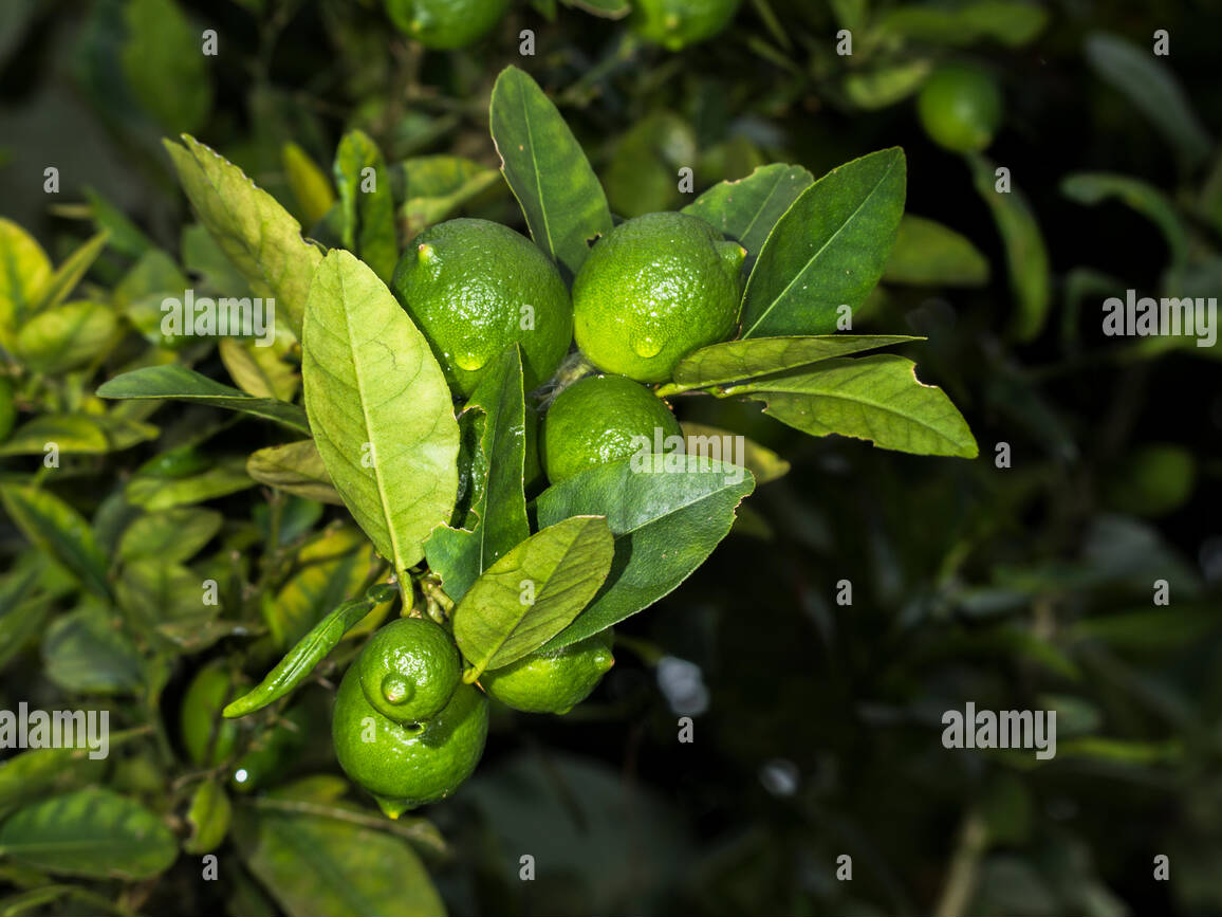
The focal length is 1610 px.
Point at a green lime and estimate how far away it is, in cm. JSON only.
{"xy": [484, 300], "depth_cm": 39.2}
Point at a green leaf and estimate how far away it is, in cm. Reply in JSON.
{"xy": [378, 408], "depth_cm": 37.8}
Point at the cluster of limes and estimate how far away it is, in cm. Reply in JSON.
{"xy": [577, 431], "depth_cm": 39.2}
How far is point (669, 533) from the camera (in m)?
0.380
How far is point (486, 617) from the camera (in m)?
0.372
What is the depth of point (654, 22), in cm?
50.5
